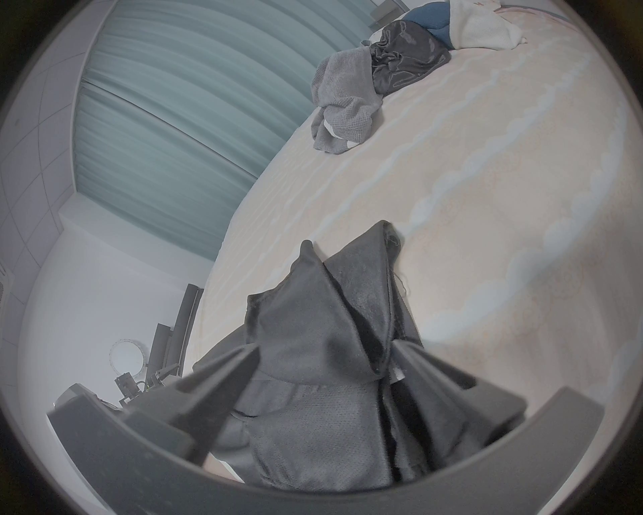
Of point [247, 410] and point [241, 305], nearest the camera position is point [247, 410].
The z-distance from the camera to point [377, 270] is 4.6 inches.
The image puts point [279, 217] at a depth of 14.0 inches.
